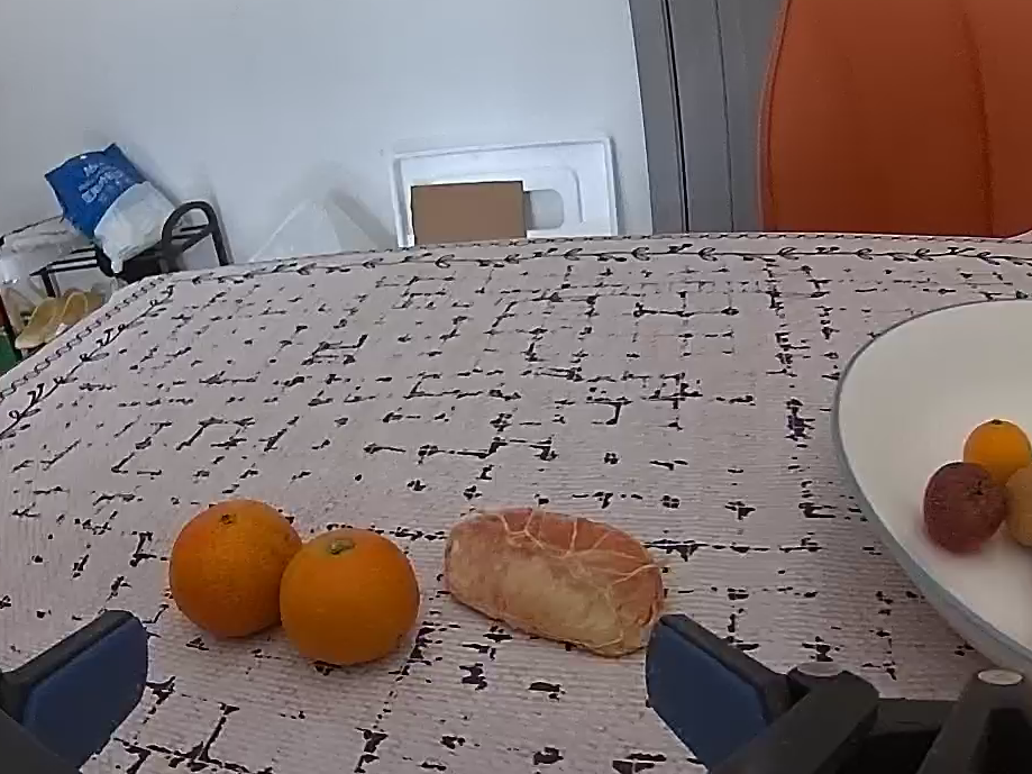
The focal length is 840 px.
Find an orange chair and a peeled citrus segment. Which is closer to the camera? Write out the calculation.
Orange chair: pixel (987, 105), depth ≈ 58.1 cm
Peeled citrus segment: pixel (553, 594), depth ≈ 22.1 cm
Depths: 22.1 < 58.1
Closer: peeled citrus segment
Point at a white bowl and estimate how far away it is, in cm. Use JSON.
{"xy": [887, 397], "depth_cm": 23.6}
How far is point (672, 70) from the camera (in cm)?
147.4
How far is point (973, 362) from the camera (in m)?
0.249
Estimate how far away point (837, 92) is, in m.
0.579
